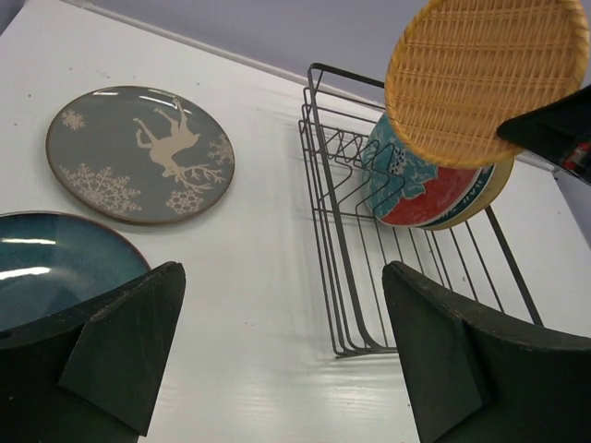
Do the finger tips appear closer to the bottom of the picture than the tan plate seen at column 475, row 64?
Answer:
Yes.
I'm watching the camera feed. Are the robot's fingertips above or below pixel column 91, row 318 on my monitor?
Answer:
Above.
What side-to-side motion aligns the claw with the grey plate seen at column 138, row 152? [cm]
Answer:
Left by 19.1 centimeters.
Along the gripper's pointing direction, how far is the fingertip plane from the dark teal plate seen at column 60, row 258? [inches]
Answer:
4.4 inches.
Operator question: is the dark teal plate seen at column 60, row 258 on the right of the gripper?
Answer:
No.
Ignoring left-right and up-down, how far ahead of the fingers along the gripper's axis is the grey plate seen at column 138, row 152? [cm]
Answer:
27.2 centimeters.
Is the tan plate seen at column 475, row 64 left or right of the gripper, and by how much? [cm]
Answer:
Right by 17.4 centimeters.
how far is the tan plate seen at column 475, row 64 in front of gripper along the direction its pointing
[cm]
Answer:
25.0 centimeters.
